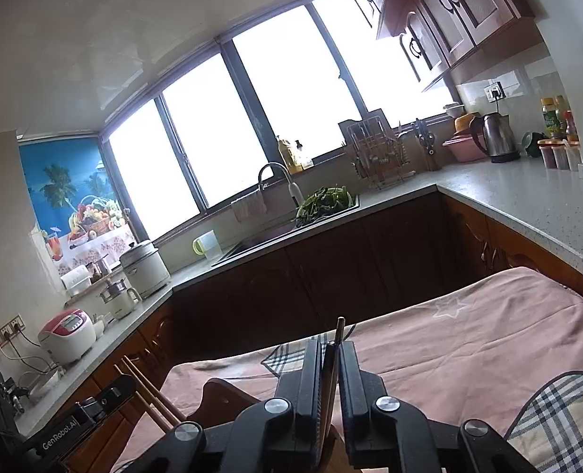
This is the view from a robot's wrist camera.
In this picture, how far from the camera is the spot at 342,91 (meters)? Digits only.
1.76

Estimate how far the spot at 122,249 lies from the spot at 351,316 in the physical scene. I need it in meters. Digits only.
1.84

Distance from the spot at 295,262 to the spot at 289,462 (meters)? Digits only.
1.25

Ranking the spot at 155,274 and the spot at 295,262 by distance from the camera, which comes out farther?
spot at 155,274

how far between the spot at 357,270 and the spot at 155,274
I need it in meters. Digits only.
1.17

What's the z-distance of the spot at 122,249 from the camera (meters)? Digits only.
2.07

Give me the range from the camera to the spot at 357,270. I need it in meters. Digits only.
1.26

